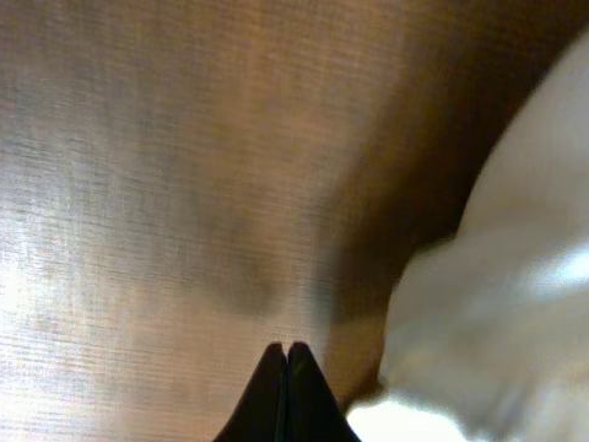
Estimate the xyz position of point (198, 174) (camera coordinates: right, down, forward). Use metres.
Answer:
(-0.020, -0.010, 0.084)

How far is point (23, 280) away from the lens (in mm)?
99

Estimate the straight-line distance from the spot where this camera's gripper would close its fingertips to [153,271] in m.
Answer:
0.040

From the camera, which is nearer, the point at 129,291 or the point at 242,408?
the point at 242,408

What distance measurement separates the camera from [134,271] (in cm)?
9.8

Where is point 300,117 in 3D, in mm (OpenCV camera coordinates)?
(1, -20, 78)

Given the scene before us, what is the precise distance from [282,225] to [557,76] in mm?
61

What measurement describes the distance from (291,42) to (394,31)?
0.060 ft

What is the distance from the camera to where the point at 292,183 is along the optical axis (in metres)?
0.086

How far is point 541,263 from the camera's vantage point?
0.084 m

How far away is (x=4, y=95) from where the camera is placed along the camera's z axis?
0.246 feet

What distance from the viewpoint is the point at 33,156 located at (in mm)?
81

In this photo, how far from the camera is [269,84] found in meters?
0.075

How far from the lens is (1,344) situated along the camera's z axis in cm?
11.1

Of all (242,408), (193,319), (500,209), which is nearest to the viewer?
(242,408)

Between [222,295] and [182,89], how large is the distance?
5.2 cm

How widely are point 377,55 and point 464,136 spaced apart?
0.025 m

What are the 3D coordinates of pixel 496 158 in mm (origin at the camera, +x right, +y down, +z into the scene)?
(41, -13, 81)

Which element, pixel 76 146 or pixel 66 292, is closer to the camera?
pixel 76 146

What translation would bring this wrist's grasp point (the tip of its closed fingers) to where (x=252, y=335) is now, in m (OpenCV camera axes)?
(-0.010, -0.002, 0.015)

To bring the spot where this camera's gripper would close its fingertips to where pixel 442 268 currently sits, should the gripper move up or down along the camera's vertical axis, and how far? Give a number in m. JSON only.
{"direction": "up", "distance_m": 0.023}

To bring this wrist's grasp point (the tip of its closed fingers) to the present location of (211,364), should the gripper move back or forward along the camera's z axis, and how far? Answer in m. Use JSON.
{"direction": "forward", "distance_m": 0.021}

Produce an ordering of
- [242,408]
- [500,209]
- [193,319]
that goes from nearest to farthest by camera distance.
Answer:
[242,408] → [500,209] → [193,319]

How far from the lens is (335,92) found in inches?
2.98

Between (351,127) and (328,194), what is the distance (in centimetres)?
1.6
